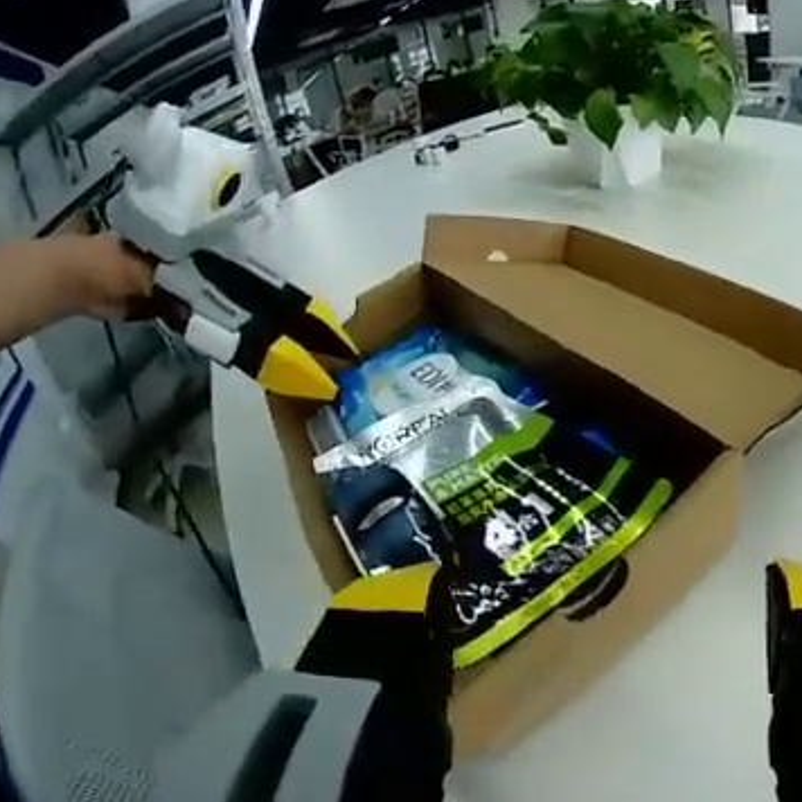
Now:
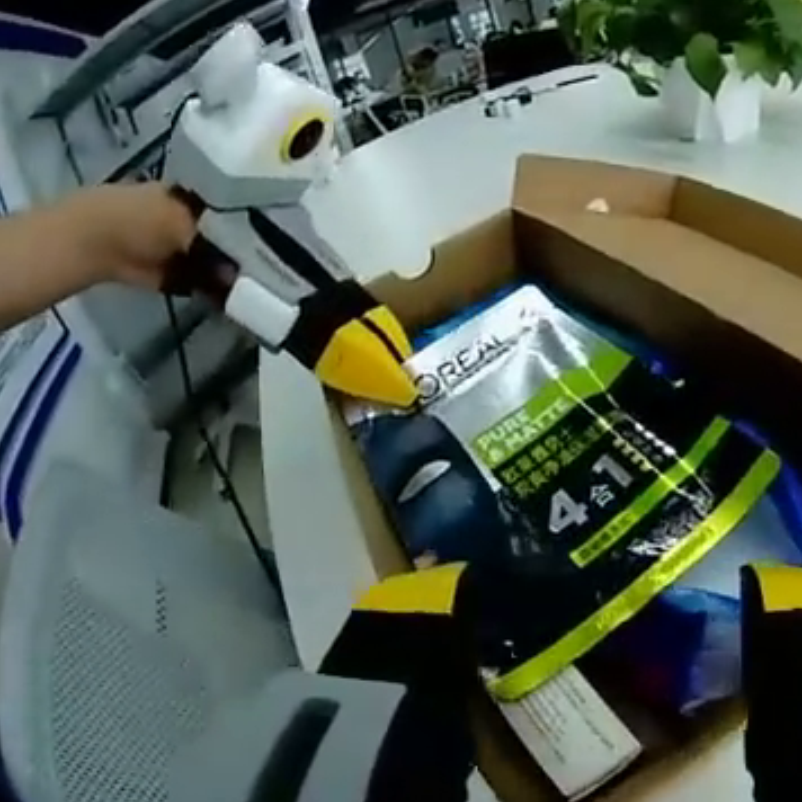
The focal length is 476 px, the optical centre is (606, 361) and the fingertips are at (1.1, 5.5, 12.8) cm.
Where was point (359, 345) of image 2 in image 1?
[290, 359]
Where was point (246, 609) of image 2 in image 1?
[211, 615]
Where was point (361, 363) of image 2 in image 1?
[293, 373]
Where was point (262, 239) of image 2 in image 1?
[207, 280]
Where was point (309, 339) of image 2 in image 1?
[250, 360]
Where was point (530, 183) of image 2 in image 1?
[438, 239]
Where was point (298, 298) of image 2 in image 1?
[238, 325]
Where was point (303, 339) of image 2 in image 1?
[245, 360]
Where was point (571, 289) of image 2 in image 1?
[472, 329]
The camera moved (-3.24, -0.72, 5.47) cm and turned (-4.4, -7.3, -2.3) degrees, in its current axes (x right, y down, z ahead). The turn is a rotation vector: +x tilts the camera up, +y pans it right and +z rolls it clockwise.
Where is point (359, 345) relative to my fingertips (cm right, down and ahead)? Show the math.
Same point in image 1: (290, 359)
Lens distortion: too large to triangulate
Estimated depth ≈ 18.3 cm
Right of the camera ≈ -10.5 cm
Down from the camera ≈ -0.7 cm
Offset = (right, down, depth) − fingertips = (-10.5, -0.7, 18.3) − (1.1, 5.5, 12.8) = (-11.6, -6.2, 5.5) cm
Between the fingers? no
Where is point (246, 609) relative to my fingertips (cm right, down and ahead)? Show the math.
Same point in image 1: (211, 615)
Lens distortion: too large to triangulate
Estimated depth ≈ 19.2 cm
Right of the camera ≈ -21.4 cm
Down from the camera ≈ 14.7 cm
Offset = (right, down, depth) − fingertips = (-21.4, 14.7, 19.2) − (1.1, 5.5, 12.8) = (-22.5, 9.2, 6.4) cm
Between the fingers? no
